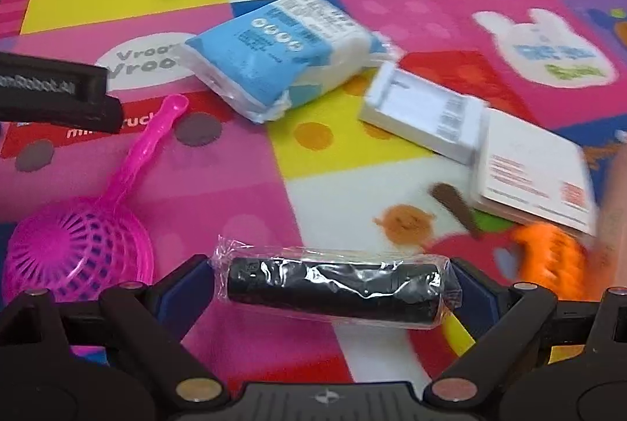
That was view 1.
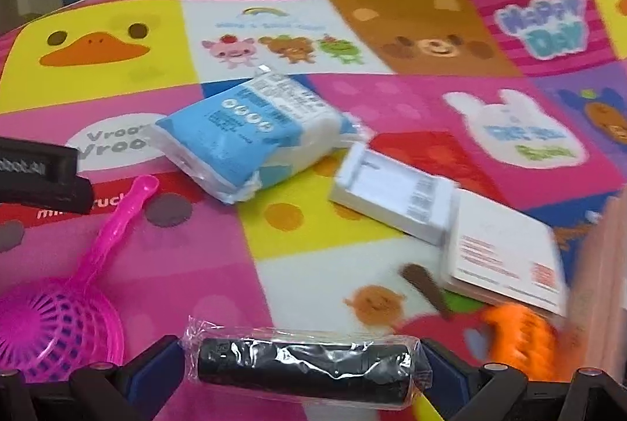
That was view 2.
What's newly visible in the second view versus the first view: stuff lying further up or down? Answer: up
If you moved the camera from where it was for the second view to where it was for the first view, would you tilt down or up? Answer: down
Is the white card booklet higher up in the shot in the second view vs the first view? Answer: no
